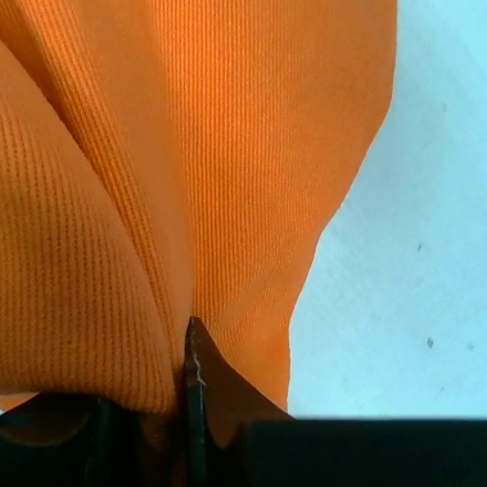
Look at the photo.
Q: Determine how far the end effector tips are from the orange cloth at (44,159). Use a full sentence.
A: The separation between the fingertips and the orange cloth at (44,159) measures 8 cm.
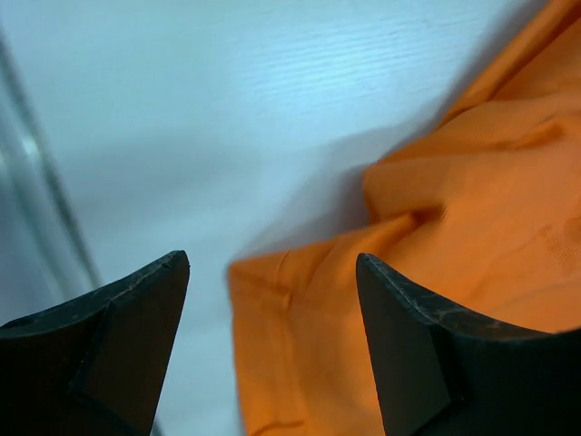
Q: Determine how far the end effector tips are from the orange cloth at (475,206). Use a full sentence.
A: The separation between the fingertips and the orange cloth at (475,206) measures 14 cm.
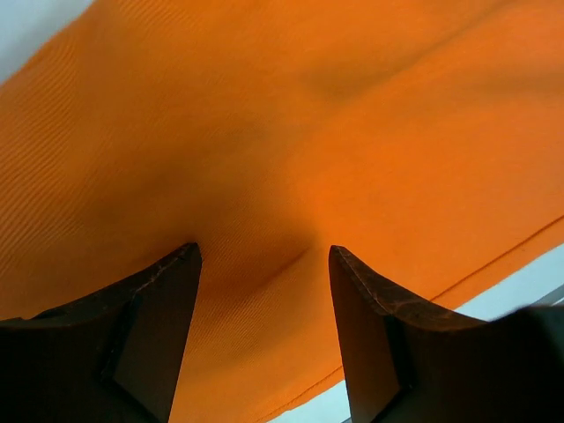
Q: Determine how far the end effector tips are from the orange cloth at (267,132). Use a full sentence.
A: The separation between the fingertips and the orange cloth at (267,132) measures 5 cm.
